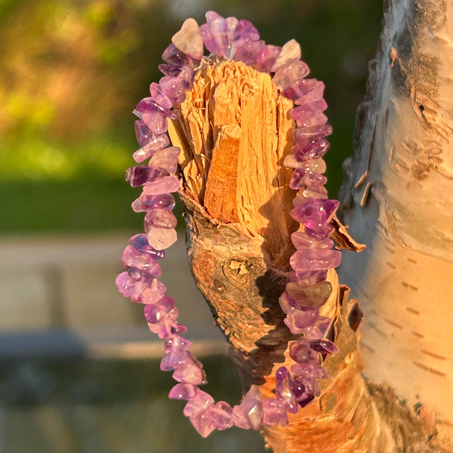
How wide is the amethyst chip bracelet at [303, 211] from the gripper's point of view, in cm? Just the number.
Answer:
3.8
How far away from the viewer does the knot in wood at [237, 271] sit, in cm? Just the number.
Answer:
14.9
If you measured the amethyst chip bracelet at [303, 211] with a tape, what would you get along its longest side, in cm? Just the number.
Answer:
7.8
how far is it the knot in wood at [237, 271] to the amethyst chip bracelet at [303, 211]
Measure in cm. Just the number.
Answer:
1.7
